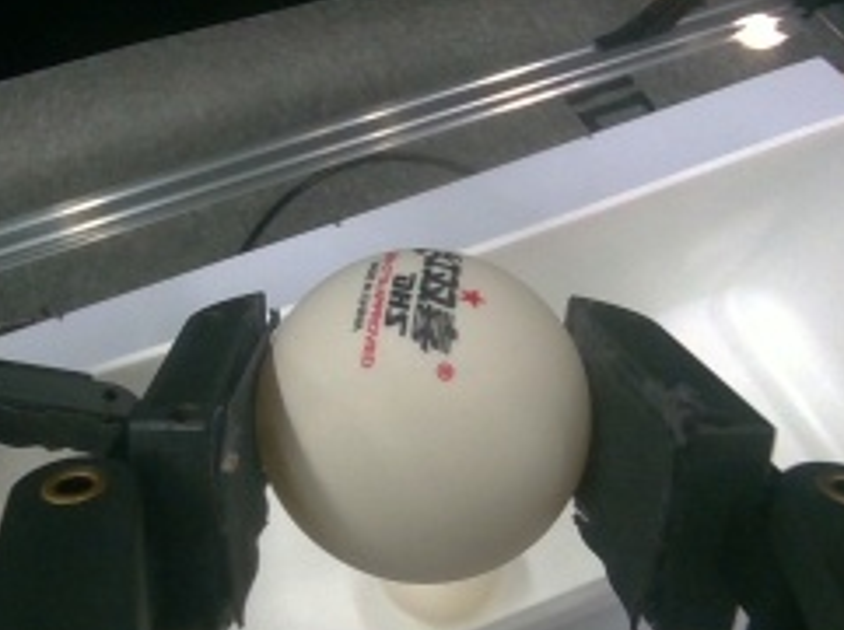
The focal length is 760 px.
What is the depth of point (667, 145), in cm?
35.3
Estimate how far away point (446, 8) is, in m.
1.390
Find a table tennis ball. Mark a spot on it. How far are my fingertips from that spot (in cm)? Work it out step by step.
Where the fingertips would meet: pixel (398, 362), depth ≈ 11.2 cm
Table tennis ball: pixel (425, 411), depth ≈ 7.9 cm
Forward = object depth - fingertip depth = 7.9 - 11.2 = -3.3 cm
Right of the fingertips ≈ 0.0 cm
Down from the fingertips ≈ 0.3 cm
Total distance = √(forward² + right² + down²) = √((-3.3)² + 0.0² + 0.3²) = 3.3 cm
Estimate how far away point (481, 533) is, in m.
0.082
